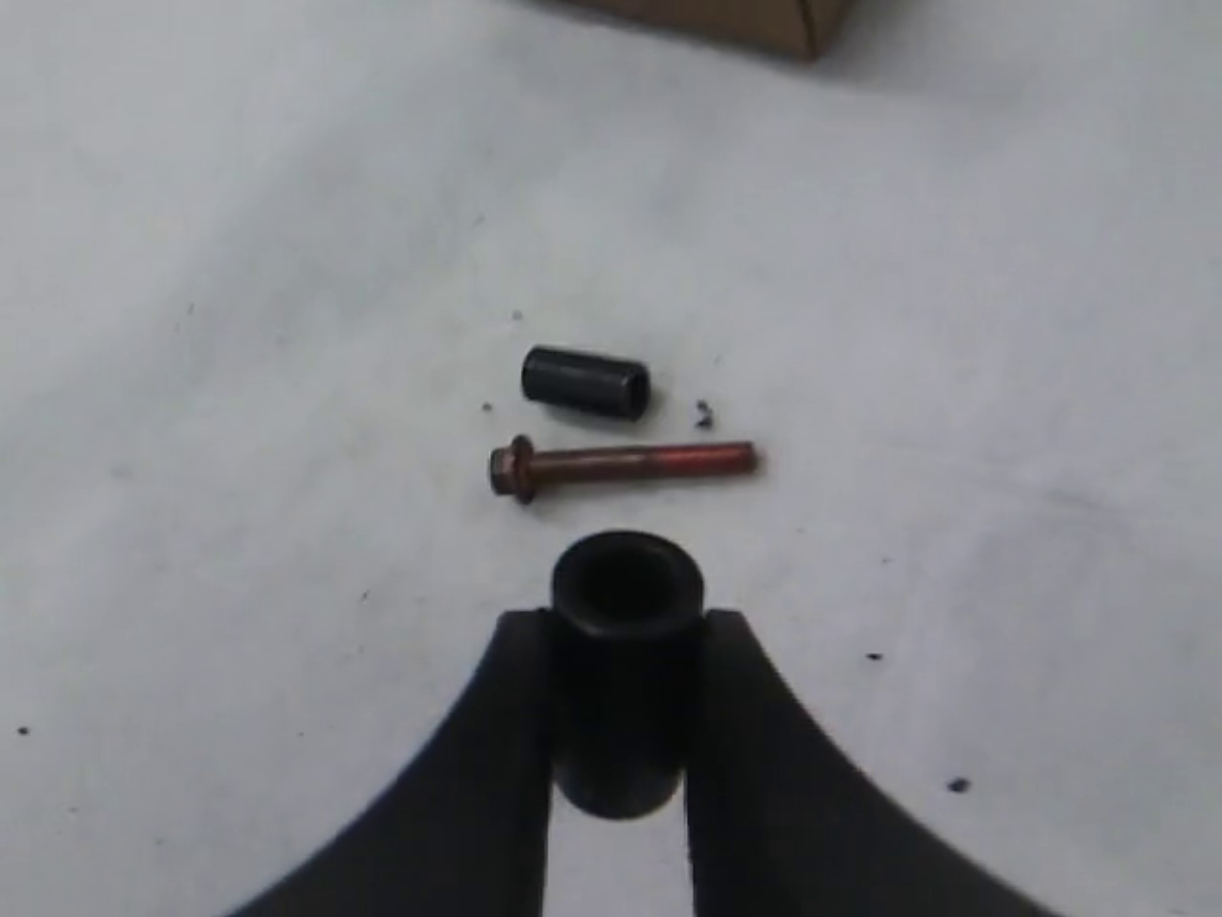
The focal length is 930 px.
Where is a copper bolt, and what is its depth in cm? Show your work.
Position in the image: (520, 469)
Edges: (489, 469), (753, 469)
Size in pixels = 753 - 489 = 264 px
Real size ≈ 7.4 cm
Depth = focal length · real size / size in pixels = 930 · 7.4 / 264 = 26.1 cm
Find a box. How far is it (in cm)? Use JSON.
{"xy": [791, 27], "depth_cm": 27.9}
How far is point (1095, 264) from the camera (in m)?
0.244
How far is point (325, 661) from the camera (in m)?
0.278
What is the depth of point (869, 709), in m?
0.225
